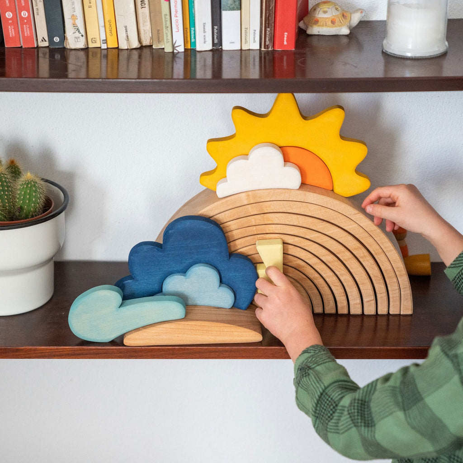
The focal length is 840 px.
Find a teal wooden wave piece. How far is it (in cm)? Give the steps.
Position in the image: (118, 313)
Opposite edges: (68, 318), (185, 306)
Span in pixels = √((185 − 68)² + (318 − 306)²) = 118 px
True span ≈ 17.0 cm
Depth = focal length × true span ÷ span in pixels = 840 × 17.0 ÷ 118 = 121.0 cm
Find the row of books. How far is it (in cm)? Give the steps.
Position in the image: (148, 65)
Opposite edges: (4, 63), (305, 70)
Span in pixels = √((305 − 4)² + (70 − 63)²) = 301 px
True span ≈ 40.8 cm
Depth = focal length × true span ÷ span in pixels = 840 × 40.8 ÷ 301 = 113.9 cm
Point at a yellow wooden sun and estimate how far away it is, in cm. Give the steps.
Position in the image: (292, 136)
Opposite edges: (210, 139), (366, 151)
Span in pixels = √((366 − 210)² + (151 − 139)²) = 156 px
True span ≈ 22.1 cm
Depth = focal length × true span ÷ span in pixels = 840 × 22.1 ÷ 156 = 119.0 cm
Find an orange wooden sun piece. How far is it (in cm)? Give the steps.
Position in the image: (309, 167)
Opposite edges: (281, 146), (332, 187)
Span in pixels = √((332 − 281)² + (187 − 146)²) = 65 px
True span ≈ 9.4 cm
Depth = focal length × true span ÷ span in pixels = 840 × 9.4 ÷ 65 = 121.5 cm
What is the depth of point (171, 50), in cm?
118.9
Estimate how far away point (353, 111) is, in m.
1.330
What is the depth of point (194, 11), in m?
1.156
